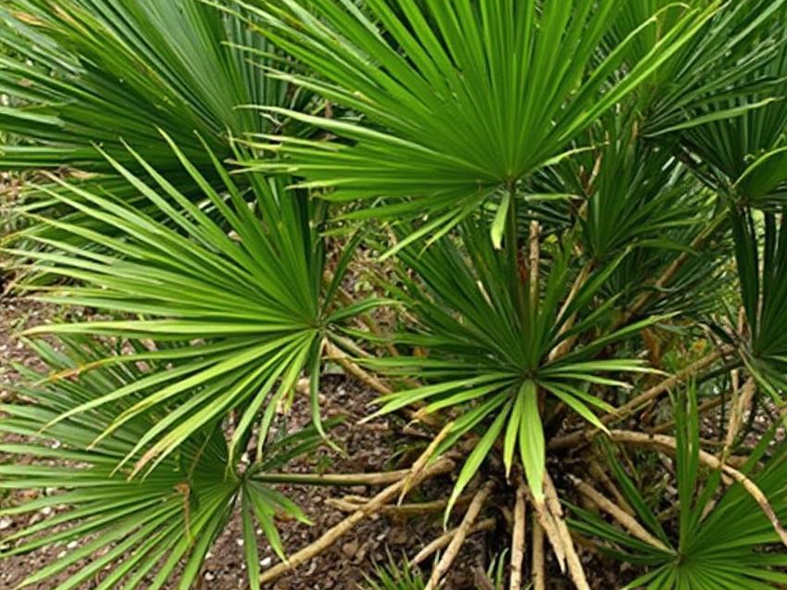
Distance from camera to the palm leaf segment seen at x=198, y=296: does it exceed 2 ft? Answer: Yep.
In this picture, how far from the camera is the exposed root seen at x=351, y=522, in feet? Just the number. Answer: 6.8
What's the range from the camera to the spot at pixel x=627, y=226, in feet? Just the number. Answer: 6.5
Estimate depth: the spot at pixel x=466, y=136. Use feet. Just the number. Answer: 5.4
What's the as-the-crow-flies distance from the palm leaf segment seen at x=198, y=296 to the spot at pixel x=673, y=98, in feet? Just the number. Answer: 2.4
